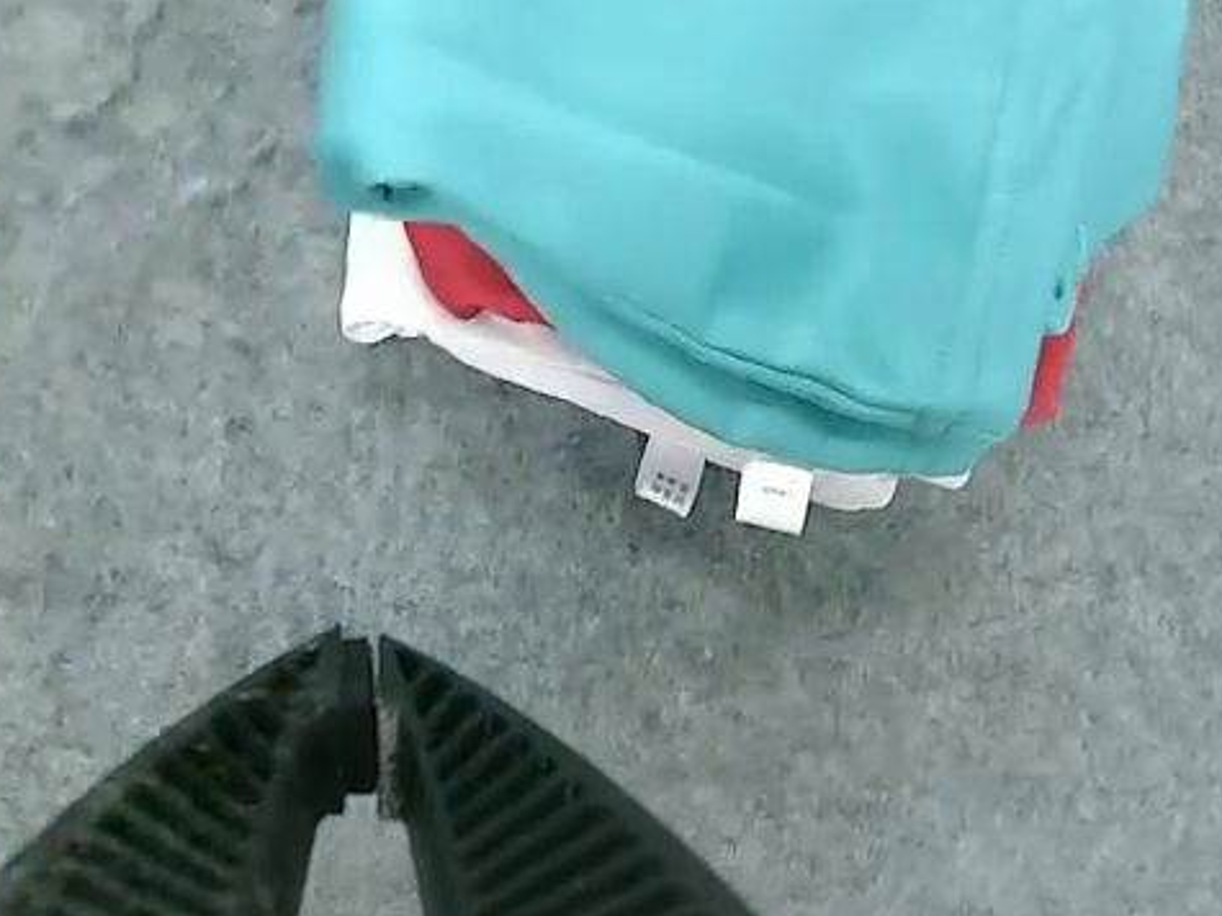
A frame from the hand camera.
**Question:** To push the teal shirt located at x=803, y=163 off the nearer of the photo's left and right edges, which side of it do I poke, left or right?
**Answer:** left

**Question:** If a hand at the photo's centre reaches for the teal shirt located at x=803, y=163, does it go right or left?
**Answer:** right

